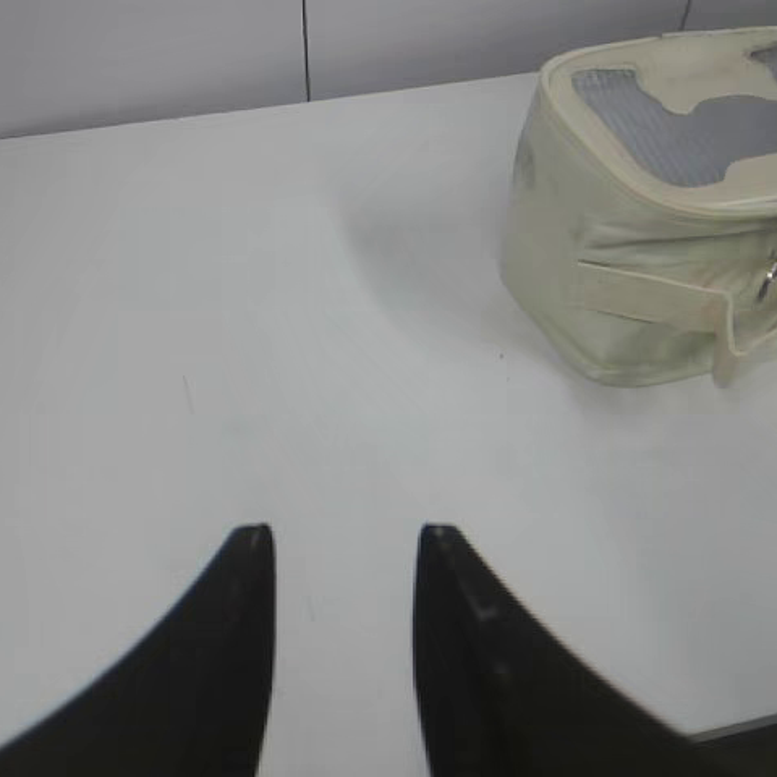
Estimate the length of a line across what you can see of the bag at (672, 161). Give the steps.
Physical span ≈ 20.0 cm
Edge pixels: (672, 34), (672, 379)
Apparent span = 379 − 34 = 345 px
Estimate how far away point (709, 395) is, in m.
0.470
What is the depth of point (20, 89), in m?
0.684
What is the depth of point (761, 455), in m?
0.440
